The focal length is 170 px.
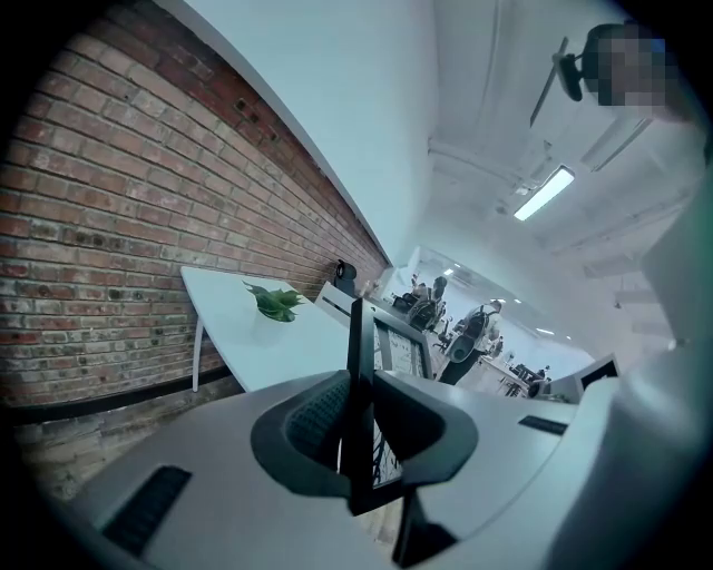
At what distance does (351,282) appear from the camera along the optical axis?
5.525 feet

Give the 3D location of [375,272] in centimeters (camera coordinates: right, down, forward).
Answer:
(30.0, -26.0, 288.0)

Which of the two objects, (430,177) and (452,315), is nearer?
(430,177)

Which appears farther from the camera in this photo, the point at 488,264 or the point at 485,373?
the point at 485,373

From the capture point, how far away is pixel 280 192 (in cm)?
71.9

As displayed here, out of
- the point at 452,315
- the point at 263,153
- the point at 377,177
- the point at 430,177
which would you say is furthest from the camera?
the point at 452,315

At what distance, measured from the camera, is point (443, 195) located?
272.1cm

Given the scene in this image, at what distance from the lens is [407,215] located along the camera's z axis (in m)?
2.234

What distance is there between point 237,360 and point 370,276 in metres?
2.488

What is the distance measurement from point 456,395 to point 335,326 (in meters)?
0.759

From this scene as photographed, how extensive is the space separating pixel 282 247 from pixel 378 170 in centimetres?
87.6

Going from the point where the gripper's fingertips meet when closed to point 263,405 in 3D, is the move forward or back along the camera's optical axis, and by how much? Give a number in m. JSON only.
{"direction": "back", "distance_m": 0.051}

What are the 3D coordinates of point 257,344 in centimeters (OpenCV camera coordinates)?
(-26.9, 15.4, 40.0)

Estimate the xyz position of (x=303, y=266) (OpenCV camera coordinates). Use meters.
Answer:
(-0.395, -0.148, 1.172)

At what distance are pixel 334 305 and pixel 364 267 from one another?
1.179 m

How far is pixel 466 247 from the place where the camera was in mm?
2828

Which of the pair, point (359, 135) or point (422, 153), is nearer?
point (359, 135)

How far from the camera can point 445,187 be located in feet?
8.237

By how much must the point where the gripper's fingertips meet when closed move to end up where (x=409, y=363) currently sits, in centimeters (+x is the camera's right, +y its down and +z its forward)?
(3.8, 1.6, 3.1)

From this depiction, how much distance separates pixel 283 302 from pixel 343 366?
0.284 meters

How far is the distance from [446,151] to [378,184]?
125.4cm

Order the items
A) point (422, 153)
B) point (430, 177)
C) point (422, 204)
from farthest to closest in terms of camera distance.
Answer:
point (422, 204) > point (430, 177) > point (422, 153)

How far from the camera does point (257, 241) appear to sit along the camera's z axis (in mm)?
754

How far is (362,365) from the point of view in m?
0.109

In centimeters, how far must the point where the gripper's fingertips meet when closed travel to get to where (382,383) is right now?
1.8

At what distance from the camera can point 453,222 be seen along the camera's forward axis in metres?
2.862

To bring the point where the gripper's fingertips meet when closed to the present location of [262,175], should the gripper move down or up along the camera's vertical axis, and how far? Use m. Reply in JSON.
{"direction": "up", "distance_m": 0.542}
